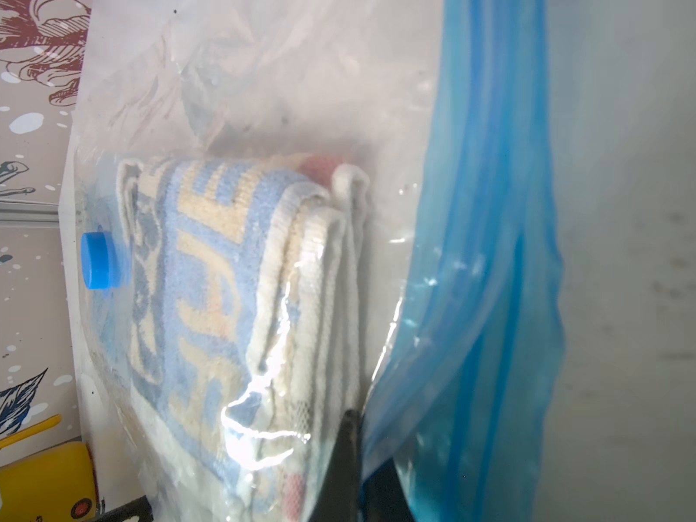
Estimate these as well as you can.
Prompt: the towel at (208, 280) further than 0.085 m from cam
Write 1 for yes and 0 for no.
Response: 1

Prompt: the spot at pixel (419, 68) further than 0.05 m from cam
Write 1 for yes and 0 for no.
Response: 1

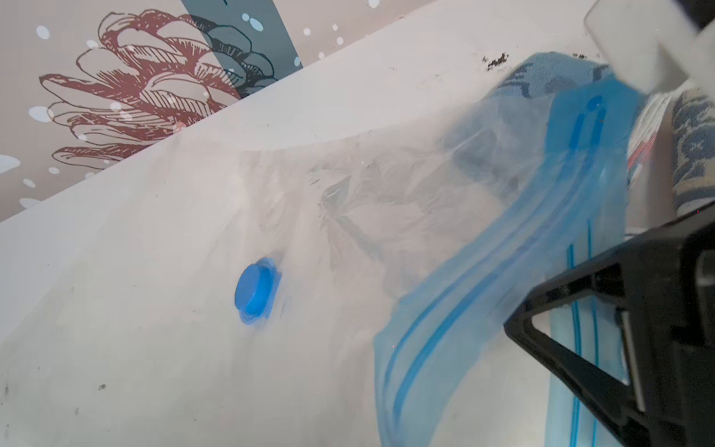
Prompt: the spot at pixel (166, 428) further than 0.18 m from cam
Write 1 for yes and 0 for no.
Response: 1

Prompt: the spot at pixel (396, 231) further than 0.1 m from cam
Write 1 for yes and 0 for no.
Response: 1

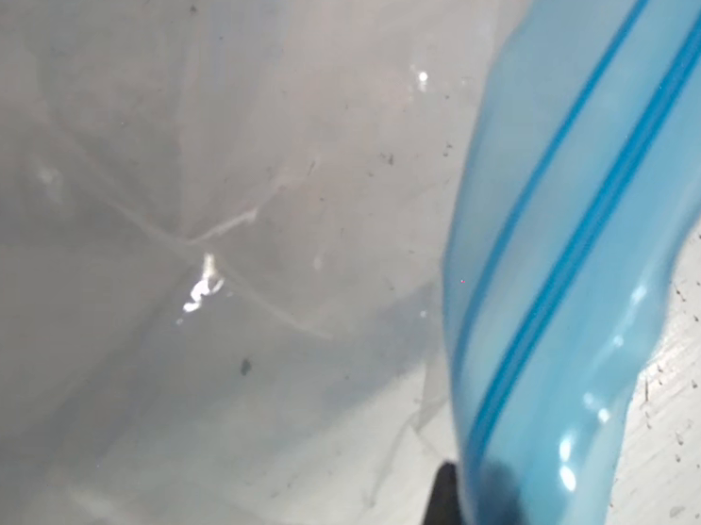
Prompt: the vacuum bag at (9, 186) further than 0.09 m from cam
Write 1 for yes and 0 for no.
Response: 1

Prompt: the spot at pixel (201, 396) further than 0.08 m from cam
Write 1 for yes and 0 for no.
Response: 1

